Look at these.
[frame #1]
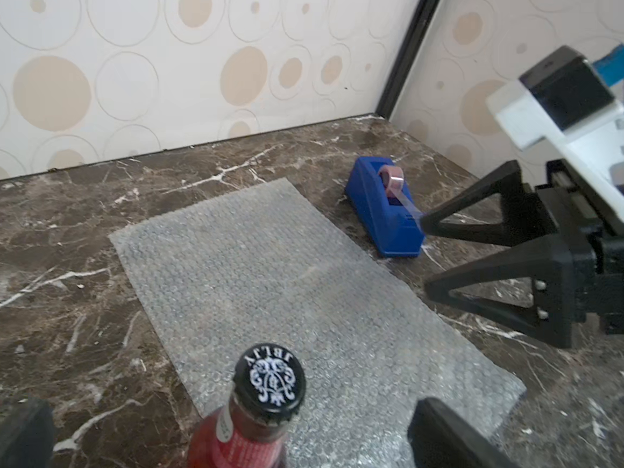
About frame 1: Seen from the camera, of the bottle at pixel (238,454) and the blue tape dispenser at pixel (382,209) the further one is the blue tape dispenser.
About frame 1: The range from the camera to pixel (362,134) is 821 millimeters.
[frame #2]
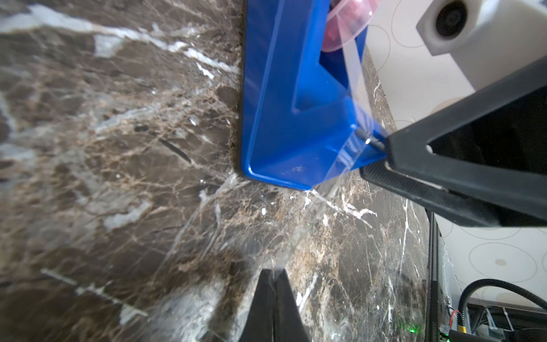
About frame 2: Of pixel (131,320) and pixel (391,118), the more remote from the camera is pixel (391,118).
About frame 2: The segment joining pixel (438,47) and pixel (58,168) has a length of 212 millimeters.
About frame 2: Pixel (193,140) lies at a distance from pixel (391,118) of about 427 millimeters.
